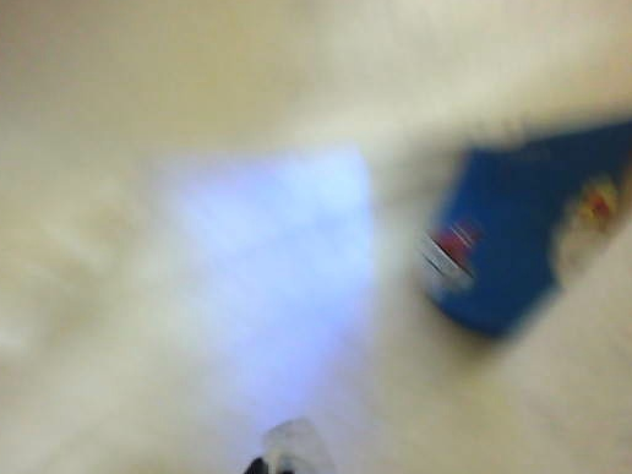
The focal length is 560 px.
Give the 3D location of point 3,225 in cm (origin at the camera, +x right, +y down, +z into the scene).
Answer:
(-15.2, -0.5, 27.4)

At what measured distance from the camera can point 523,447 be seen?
21.5 centimetres

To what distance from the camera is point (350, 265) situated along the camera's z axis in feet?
0.827

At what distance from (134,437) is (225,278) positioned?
7.6 centimetres

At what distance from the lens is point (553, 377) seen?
0.224 m

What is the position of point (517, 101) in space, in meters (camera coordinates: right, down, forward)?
(0.099, -0.067, 0.276)

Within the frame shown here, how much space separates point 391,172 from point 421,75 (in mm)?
58

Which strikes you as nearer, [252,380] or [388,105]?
[252,380]

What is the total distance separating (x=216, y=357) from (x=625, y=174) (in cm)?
20.2

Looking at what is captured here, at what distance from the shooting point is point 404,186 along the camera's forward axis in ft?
0.866

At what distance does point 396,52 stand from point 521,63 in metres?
0.063

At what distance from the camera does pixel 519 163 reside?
26.3 cm

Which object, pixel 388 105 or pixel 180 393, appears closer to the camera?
pixel 180 393

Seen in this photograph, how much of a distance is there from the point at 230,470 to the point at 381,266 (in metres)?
0.106

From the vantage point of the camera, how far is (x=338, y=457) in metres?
0.213

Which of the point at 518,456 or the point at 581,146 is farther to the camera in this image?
the point at 581,146

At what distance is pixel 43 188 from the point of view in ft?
0.922

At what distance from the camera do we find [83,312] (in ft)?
0.833

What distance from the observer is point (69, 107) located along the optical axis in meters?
0.299

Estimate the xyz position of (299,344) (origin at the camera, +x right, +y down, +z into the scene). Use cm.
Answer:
(-0.7, 4.7, 24.0)

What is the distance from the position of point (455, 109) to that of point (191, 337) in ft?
0.548
